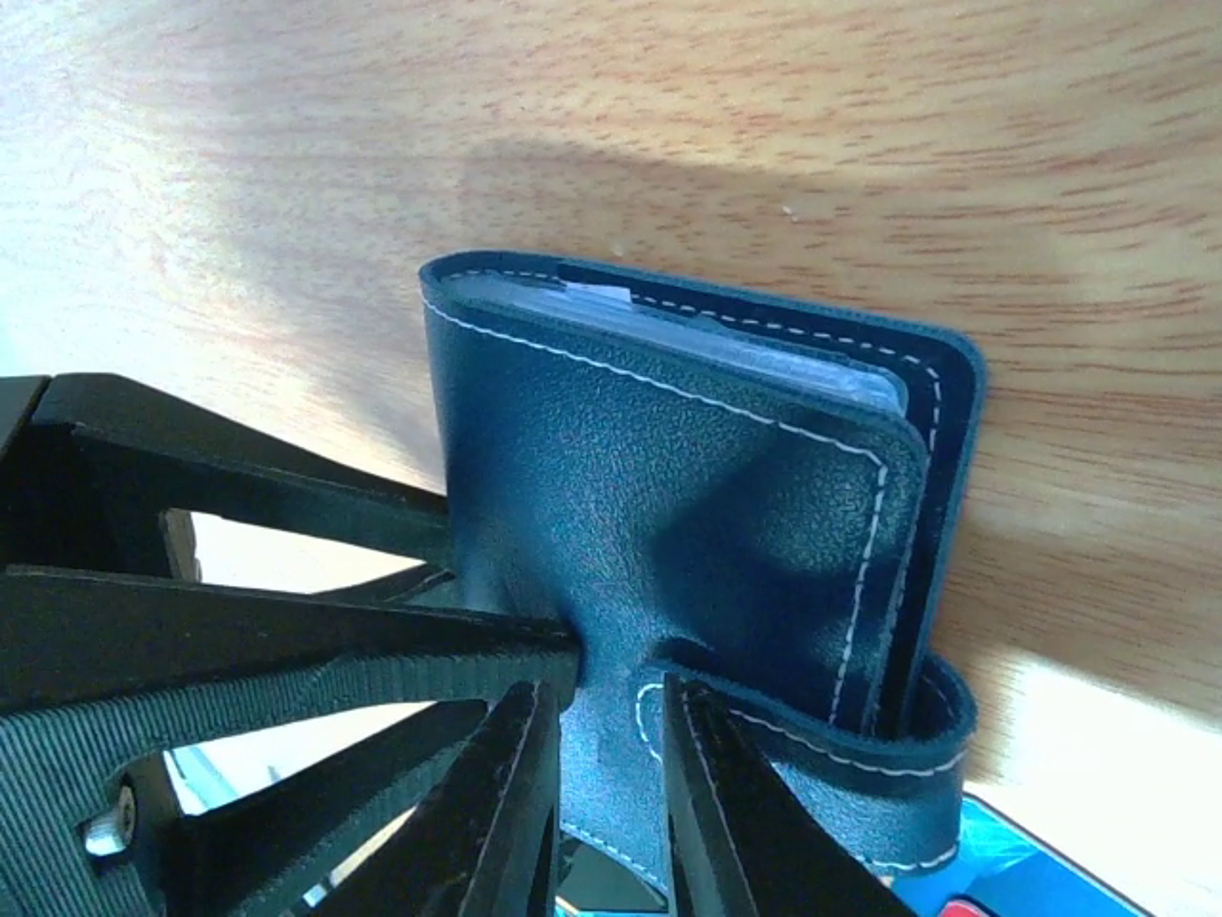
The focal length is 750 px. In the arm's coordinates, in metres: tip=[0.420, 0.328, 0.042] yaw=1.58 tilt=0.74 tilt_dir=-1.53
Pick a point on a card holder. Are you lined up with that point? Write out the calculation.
Card holder: pixel (711, 476)
Spot straight below the gripper: (657, 680)
Offset right in the picture ≈ 0.006 m
Offset up in the picture ≈ 0.034 m
Picture right, in the arm's axes = (cos(yaw), sin(yaw)) = (cos(1.58), sin(1.58)) = (-0.009, 1.000)
Picture up, in the arm's axes = (-sin(yaw), cos(yaw)) = (-1.000, -0.009)
Move = offset right · picture right + offset up · picture up = 0.006 · (-0.009, 1.000) + 0.034 · (-1.000, -0.009) = (-0.034, 0.006) m
Target = tip + move = (0.420, 0.328) + (-0.034, 0.006) = (0.386, 0.334) m
Length of the move = √((-0.034)² + 0.006²) = 0.035 m
Lined up (within 0.02 m)? 0.035 ≥ 0.02, so no
